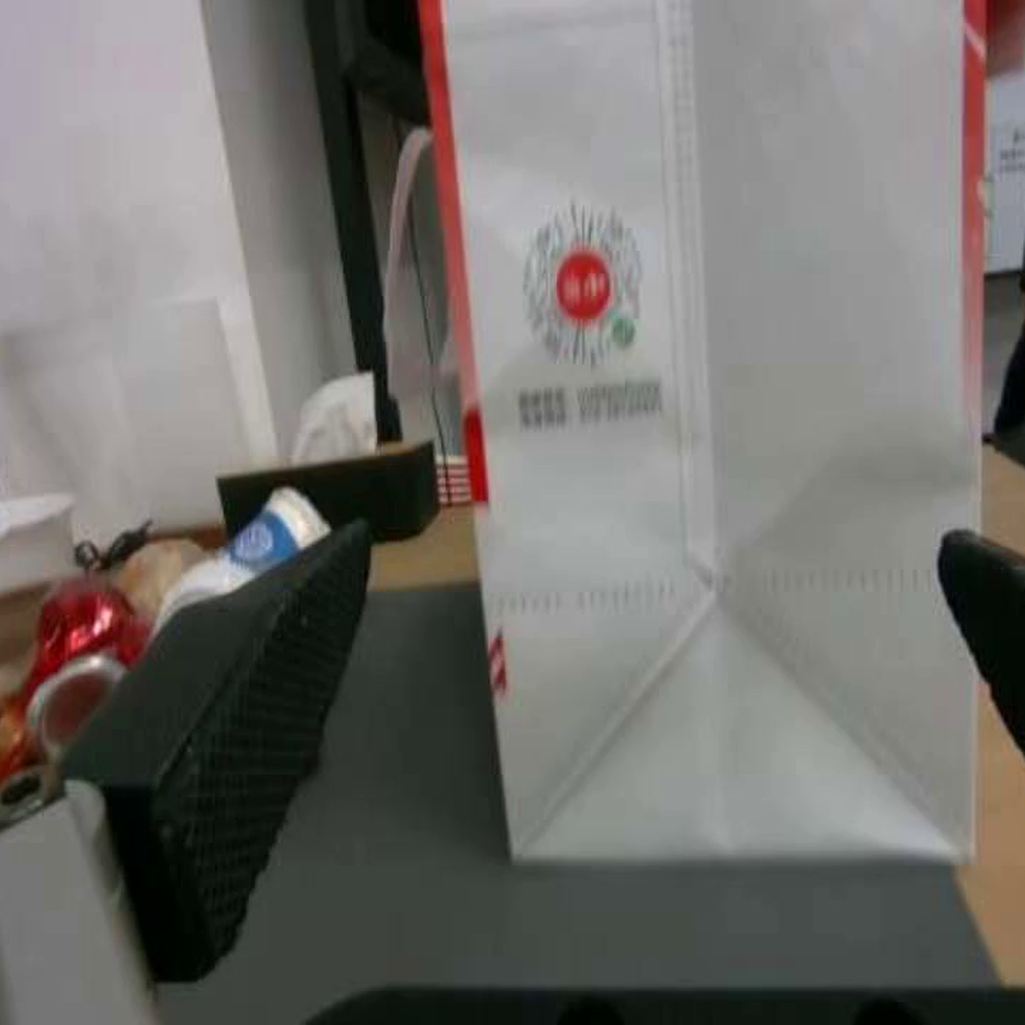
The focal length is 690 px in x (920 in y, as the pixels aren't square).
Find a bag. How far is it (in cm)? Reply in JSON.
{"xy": [719, 470], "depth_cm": 26.4}
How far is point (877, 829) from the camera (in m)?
0.29
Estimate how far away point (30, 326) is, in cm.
86.6
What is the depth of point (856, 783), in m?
0.28
